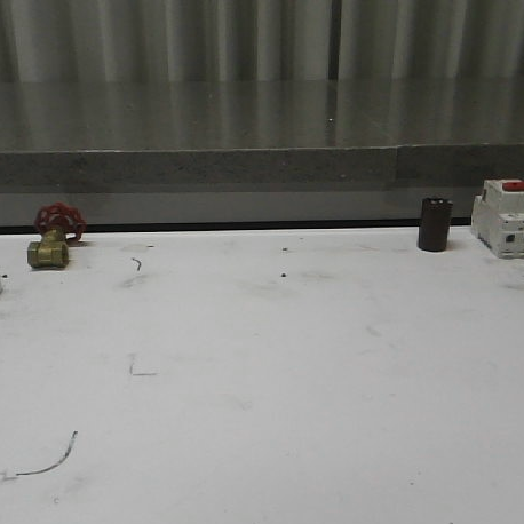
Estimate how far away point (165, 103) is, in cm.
129.2
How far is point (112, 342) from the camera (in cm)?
44.4
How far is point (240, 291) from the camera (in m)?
0.523
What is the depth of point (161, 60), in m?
1.260
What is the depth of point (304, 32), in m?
1.195
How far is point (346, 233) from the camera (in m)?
0.647
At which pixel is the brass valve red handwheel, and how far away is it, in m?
(55, 220), 0.602 m
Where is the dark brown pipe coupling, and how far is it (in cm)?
(435, 224), 57.7 cm
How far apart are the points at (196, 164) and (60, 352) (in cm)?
27.6
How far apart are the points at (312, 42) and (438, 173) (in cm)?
67.7
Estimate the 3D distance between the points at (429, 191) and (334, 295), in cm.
22.6
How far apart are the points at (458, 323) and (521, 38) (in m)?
0.990
